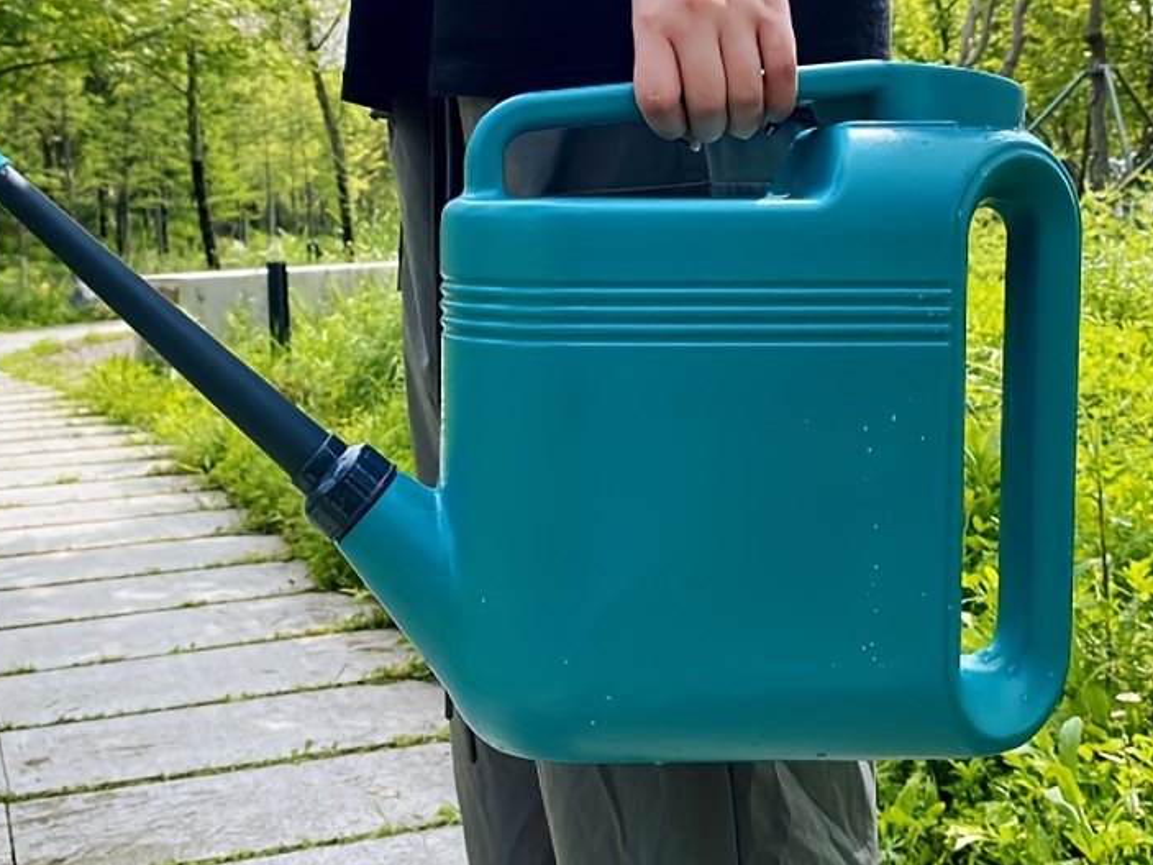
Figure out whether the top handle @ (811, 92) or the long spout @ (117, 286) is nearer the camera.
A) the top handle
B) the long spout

A) the top handle

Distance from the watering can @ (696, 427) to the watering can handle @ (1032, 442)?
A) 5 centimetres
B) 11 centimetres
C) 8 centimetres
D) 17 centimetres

D) 17 centimetres

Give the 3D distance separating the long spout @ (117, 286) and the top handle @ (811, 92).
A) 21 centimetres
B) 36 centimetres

B) 36 centimetres

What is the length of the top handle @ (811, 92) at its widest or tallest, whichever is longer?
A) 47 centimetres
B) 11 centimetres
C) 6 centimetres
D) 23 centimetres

D) 23 centimetres

